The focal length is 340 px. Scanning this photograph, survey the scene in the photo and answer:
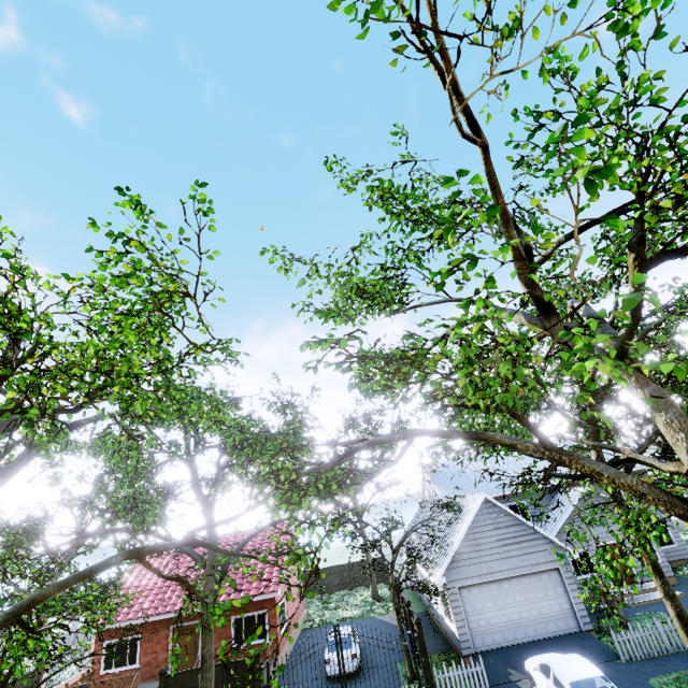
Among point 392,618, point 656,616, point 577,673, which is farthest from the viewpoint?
point 392,618

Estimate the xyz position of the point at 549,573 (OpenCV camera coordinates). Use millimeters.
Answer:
(9884, 11019, 16516)

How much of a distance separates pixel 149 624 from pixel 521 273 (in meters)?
25.4

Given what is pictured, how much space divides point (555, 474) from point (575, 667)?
9948 millimetres

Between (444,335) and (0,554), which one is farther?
(0,554)

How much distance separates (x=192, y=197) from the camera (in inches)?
199

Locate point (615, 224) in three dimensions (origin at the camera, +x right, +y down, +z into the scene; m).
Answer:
(1.67, -0.74, 2.12)

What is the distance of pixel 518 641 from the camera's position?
15.5 m

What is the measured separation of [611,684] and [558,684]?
160 centimetres

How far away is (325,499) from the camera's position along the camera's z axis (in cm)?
948

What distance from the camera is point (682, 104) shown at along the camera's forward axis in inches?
178

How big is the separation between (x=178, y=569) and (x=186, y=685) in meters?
9.60

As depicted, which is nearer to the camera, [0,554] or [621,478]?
[621,478]

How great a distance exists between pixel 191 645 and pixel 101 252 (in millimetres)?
22523

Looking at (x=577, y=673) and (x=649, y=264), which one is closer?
(x=649, y=264)

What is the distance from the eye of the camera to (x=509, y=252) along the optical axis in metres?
2.57

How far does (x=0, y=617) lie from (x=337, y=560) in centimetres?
6421

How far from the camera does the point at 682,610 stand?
1198 cm

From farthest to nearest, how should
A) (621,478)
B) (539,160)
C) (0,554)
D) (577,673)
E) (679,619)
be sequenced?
(0,554) → (679,619) → (577,673) → (539,160) → (621,478)

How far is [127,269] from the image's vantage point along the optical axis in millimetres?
5184

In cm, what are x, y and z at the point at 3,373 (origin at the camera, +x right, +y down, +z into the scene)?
(-542, 47, 548)

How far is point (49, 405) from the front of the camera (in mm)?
5367

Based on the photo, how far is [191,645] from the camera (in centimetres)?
1870
